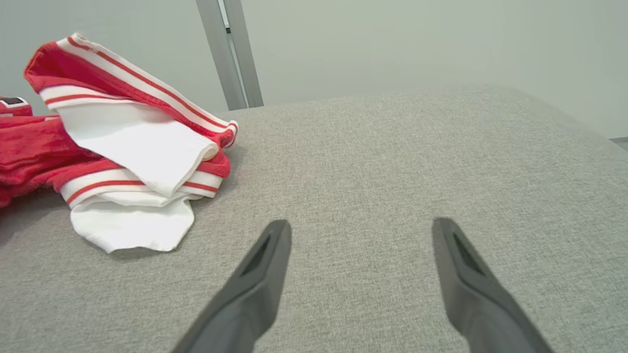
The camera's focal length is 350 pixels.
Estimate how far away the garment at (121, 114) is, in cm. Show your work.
Physical size ≈ 13.8 cm
Endpoints: (29, 62), (202, 161)
Size in the image = sqrt((202 - 29)^2 + (161 - 62)^2) = 199 px
Depth = focal length * physical size / size in the image = 350 * 13.8 / 199 = 24.3 cm
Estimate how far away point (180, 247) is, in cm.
23.8
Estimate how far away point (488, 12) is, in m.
0.698
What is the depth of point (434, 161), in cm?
31.1
